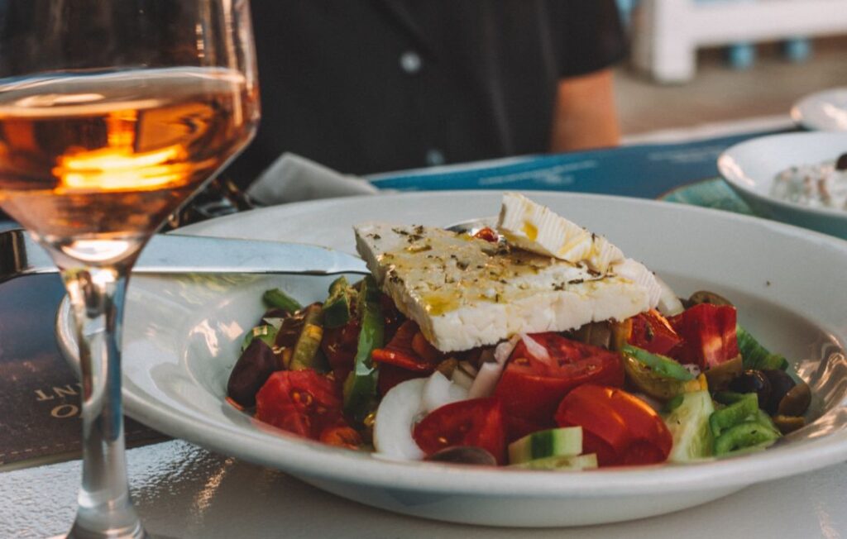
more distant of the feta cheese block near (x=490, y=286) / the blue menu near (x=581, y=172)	The blue menu.
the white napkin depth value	30.8 inches.
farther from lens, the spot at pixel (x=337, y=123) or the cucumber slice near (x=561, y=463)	The spot at pixel (x=337, y=123).
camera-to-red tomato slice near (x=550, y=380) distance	18.9 inches.
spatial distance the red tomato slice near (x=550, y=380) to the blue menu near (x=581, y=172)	17.1 inches.
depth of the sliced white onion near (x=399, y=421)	19.1 inches.
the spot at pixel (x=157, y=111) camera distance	15.0 inches.
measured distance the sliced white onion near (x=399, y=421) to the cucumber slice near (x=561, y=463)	2.4 inches.
